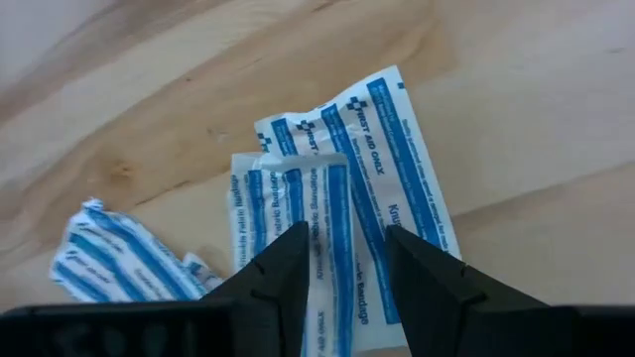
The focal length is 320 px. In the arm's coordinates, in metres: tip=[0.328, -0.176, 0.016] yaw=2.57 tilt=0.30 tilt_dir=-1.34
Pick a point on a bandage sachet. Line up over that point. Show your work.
Bandage sachet: pixel (270, 206)
Going straight down, the gripper lands at: (351, 234)
Offset right in the image ≈ -0.030 m
Offset up in the image ≈ 0.008 m
Image right, in the arm's axes = (cos(yaw), sin(yaw)) = (cos(2.57), sin(2.57)) = (-0.841, 0.541)
Image up, in the arm's axes = (-sin(yaw), cos(yaw)) = (-0.541, -0.841)
Move = offset right × image right + offset up × image up = -0.030 × (-0.841, 0.541) + 0.008 × (-0.541, -0.841) = (0.021, -0.023) m
Target = tip + move = (0.328, -0.176) + (0.021, -0.023) = (0.349, -0.199) m
Distance to move = √(0.021² + (-0.023)²) = 0.031 m
Lined up before the move (within 0.02 m)? 0.031 ≥ 0.02, so no
